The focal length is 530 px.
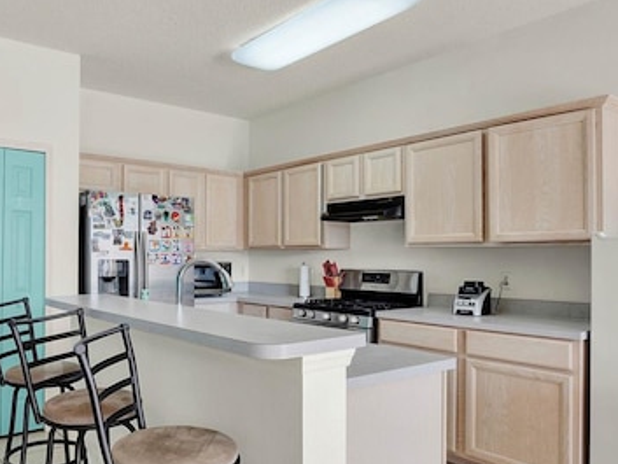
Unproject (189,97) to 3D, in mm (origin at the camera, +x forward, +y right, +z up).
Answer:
(4933, -1132, 1261)

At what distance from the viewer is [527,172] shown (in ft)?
11.2

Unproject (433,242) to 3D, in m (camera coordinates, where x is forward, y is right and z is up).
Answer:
(3.87, 0.82, -0.08)

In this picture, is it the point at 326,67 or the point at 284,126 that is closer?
the point at 326,67

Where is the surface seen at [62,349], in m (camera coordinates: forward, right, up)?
(3.45, -1.72, -0.82)

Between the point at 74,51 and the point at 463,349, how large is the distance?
3.31 m

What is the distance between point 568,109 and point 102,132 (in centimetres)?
361

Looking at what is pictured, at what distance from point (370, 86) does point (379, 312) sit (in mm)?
1995

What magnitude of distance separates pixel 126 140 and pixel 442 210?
2.89 metres

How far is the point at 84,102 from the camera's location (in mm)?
4609

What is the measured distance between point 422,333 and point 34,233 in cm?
273

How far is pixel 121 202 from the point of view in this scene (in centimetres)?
407

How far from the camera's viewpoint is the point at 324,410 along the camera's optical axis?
1496 millimetres

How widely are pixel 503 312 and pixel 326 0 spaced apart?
2.29 meters

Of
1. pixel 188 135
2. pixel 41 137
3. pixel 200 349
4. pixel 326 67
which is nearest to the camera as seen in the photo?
pixel 200 349

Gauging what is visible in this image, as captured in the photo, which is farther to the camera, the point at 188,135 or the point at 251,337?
the point at 188,135

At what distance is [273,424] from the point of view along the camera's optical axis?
5.03 ft

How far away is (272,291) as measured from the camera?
5.46 meters

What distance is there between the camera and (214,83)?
457cm

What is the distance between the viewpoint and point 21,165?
11.5 ft

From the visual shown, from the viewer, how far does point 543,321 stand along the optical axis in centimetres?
336

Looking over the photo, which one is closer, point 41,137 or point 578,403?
point 578,403

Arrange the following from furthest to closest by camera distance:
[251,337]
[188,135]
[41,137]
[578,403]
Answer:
[188,135] > [41,137] > [578,403] > [251,337]
